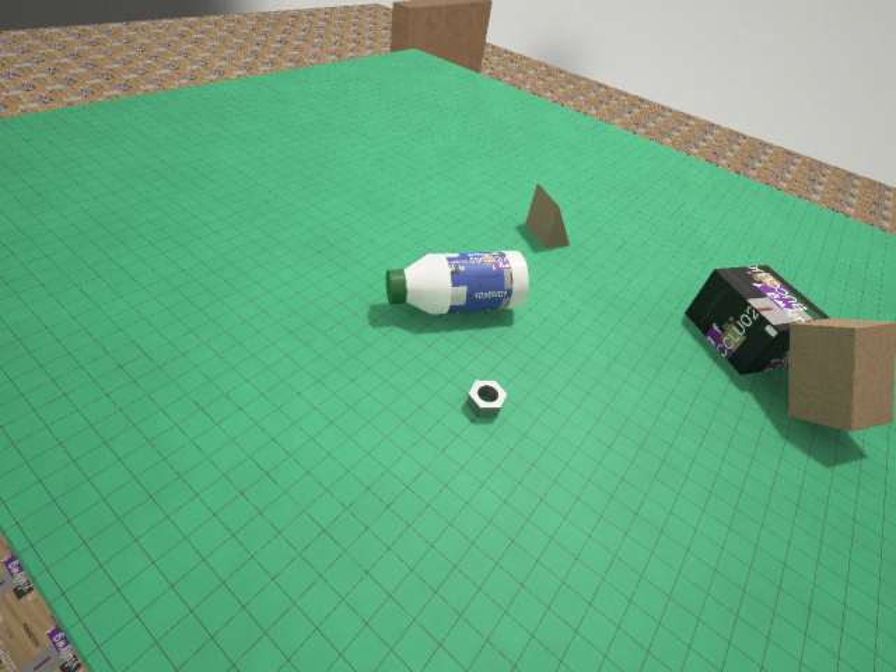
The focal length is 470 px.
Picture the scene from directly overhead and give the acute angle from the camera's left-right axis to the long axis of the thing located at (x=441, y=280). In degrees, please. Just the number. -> 15
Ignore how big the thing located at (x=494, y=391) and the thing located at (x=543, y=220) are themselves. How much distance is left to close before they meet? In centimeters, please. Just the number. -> 22.9
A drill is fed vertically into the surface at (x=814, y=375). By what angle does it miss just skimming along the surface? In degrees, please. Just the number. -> 0
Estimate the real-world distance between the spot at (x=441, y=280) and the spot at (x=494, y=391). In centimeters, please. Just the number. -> 10.2
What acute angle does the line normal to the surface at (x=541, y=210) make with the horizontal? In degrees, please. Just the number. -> 0
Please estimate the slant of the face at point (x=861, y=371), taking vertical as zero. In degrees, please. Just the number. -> 40
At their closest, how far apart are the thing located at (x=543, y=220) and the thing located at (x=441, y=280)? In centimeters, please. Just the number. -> 9.5
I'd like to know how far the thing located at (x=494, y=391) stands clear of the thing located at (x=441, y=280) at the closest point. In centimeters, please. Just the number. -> 7.6
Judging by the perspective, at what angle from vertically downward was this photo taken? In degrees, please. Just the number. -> 46
